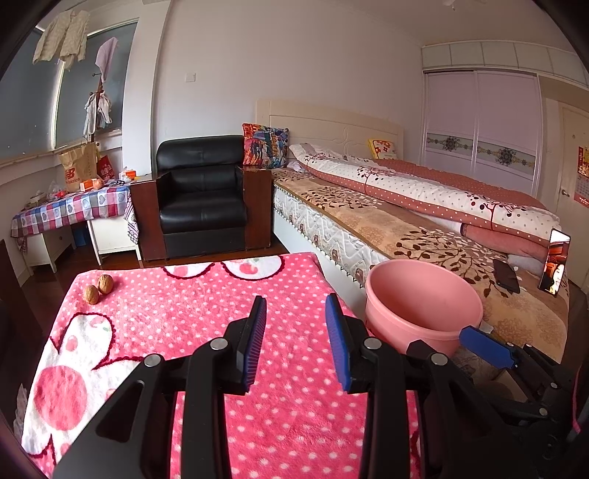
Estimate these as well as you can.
1. Give me the range from the camera to the worktop @ (x=155, y=332). (in m) Return JSON.
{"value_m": 0.26}
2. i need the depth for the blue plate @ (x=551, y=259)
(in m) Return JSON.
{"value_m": null}
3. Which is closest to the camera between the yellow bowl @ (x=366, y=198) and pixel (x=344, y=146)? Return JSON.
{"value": null}
4. Where in the image do you see a black armchair, and how far from the camera (in m)? Return JSON.
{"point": [202, 199], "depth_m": 1.41}
